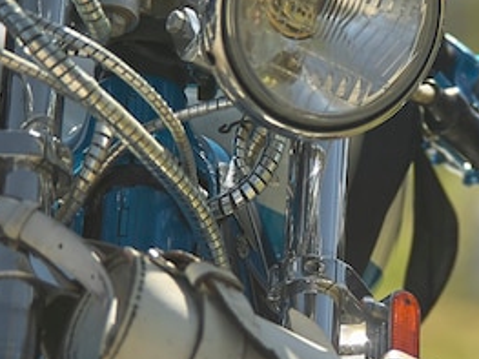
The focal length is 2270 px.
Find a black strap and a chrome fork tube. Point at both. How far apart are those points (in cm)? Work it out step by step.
Black strap: pixel (381, 194), depth: about 180.2 cm
Chrome fork tube: pixel (24, 115), depth: about 143.3 cm
Difference in the image plane: about 22.5 cm
Depth difference = 180.2 - 143.3 = 36.9 cm
Distance = sqrt(difference in the image plane^2 + depth difference^2) = sqrt(22.5^2 + 36.9^2) = 43.2 cm
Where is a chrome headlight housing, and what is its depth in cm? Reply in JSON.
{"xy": [323, 4], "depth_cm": 143.7}
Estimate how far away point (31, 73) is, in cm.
139.7
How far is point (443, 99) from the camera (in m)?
1.802
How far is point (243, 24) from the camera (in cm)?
140.3
